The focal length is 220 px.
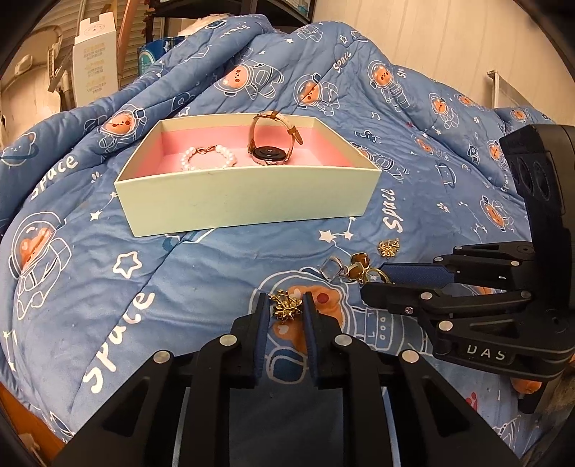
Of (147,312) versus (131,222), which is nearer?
(147,312)

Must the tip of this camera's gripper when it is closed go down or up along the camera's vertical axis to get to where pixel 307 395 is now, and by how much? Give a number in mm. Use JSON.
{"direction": "down", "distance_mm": 40}

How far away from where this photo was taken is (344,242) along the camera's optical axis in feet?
0.558

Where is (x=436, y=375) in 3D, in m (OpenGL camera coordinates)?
(0.052, -0.046, -0.052)

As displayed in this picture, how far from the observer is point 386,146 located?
357mm

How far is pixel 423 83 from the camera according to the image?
39.4 cm

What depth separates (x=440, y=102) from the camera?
393 mm

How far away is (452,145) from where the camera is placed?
1.387ft

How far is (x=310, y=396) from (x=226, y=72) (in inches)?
19.55

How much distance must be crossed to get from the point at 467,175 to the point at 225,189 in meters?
0.463

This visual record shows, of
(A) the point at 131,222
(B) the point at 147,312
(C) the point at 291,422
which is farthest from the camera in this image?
(A) the point at 131,222

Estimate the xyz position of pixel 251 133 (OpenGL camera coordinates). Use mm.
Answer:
(-41, 124, -227)

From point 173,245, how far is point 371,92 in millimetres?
498

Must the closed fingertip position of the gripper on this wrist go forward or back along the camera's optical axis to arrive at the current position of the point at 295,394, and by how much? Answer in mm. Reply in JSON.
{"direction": "back", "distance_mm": 43}

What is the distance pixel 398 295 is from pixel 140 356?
0.149 meters

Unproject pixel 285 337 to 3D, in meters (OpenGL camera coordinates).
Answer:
(-0.001, -0.051, -0.110)

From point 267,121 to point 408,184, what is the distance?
202 mm

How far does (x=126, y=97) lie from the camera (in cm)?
21.6

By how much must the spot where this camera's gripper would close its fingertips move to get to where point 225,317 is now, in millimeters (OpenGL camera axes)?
(-34, -7, 17)

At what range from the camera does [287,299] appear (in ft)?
0.408

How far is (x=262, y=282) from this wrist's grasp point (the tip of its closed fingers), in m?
0.018

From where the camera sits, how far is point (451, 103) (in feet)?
1.287

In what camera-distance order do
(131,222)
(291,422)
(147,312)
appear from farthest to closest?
1. (131,222)
2. (147,312)
3. (291,422)

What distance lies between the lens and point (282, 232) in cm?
16.6

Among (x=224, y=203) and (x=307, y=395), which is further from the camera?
(x=224, y=203)

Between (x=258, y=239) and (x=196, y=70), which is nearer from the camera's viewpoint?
(x=258, y=239)
